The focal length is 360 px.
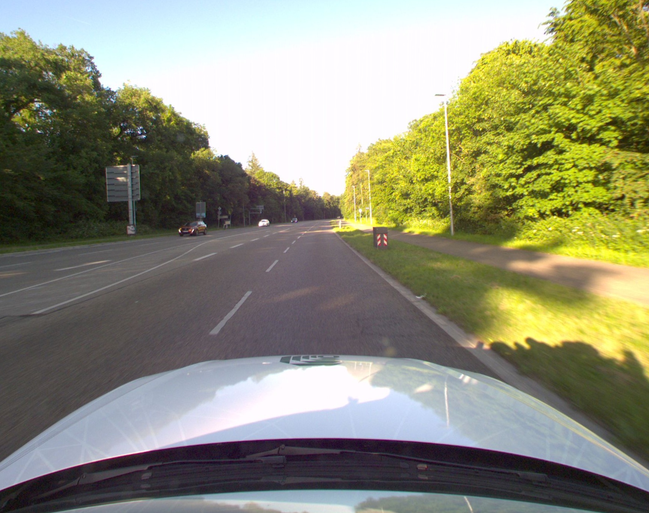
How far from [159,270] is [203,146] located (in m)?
65.9

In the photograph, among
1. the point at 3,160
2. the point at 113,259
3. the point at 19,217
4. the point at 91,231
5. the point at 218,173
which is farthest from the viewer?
the point at 218,173

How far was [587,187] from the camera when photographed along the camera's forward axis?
13.2 meters

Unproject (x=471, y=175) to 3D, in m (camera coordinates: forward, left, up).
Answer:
(22.08, -8.80, 4.85)

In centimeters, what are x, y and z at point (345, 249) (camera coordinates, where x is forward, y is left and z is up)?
(1856, -100, 42)

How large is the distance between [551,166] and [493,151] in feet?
10.1

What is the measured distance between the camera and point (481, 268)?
980 centimetres

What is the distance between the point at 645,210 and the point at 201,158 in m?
56.7

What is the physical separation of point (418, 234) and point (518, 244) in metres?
12.8

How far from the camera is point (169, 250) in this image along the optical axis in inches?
754

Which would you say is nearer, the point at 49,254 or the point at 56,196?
the point at 49,254

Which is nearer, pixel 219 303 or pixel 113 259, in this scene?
pixel 219 303

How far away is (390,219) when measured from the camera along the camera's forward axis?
125 feet

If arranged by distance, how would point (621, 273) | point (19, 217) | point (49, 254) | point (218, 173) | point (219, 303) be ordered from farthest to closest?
point (218, 173), point (19, 217), point (49, 254), point (621, 273), point (219, 303)

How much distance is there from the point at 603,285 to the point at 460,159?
18982mm

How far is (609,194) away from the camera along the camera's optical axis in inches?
477

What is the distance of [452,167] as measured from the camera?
24464 mm

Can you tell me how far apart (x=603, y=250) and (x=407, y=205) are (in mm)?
24027

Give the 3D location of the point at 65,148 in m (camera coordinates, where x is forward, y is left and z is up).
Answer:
(36.05, 27.54, 11.25)

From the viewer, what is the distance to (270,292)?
774 centimetres

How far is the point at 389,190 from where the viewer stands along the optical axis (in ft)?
135

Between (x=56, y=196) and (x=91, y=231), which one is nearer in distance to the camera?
(x=56, y=196)

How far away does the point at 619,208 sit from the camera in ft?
44.5
